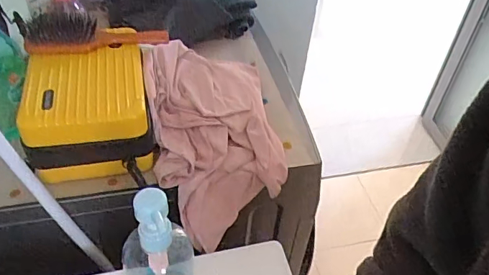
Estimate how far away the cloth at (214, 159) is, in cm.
67.4
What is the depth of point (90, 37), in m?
0.630
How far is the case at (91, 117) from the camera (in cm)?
63.6
